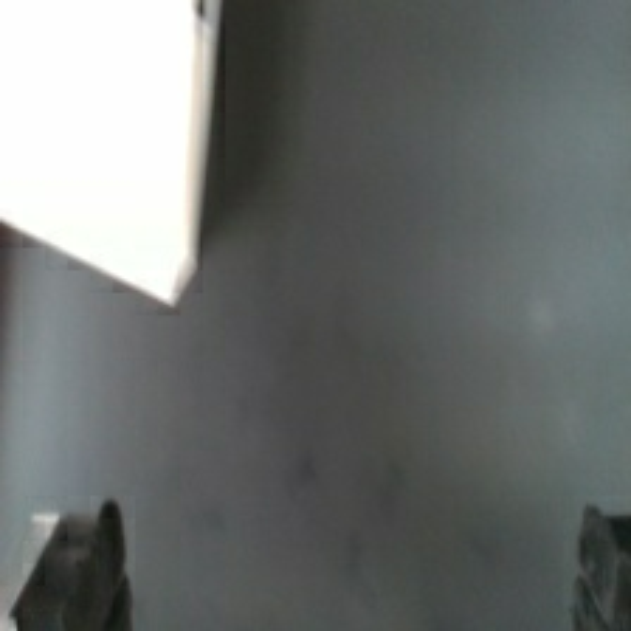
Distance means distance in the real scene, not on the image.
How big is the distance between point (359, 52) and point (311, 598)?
0.134 m

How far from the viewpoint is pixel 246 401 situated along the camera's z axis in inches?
7.37

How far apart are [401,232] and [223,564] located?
11.3cm

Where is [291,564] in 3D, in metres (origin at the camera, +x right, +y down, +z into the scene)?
(-0.013, 0.064, 0.199)

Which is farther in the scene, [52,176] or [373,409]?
[373,409]

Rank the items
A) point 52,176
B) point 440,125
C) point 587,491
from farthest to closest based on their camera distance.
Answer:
point 587,491 → point 440,125 → point 52,176

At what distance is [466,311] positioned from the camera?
7.16 inches

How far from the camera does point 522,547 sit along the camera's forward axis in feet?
0.650

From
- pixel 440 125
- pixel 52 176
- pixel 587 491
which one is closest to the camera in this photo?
pixel 52 176

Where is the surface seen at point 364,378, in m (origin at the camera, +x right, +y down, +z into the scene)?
(0.019, 0.016, 0.186)

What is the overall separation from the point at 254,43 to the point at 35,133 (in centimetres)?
7.4

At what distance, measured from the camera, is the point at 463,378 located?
186 millimetres

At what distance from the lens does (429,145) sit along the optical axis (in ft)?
0.563

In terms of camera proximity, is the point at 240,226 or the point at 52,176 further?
the point at 240,226

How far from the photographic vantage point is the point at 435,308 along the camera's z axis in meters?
0.181

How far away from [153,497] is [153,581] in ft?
0.078

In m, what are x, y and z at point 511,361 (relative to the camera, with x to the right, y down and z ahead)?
(0.079, 0.012, 0.185)

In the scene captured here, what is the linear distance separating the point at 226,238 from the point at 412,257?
0.244 feet

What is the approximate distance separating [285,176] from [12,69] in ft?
0.294

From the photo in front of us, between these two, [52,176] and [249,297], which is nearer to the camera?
[52,176]

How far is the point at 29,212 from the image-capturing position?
14.4 cm

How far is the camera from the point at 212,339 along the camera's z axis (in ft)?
0.600

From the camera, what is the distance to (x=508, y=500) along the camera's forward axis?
0.195 m
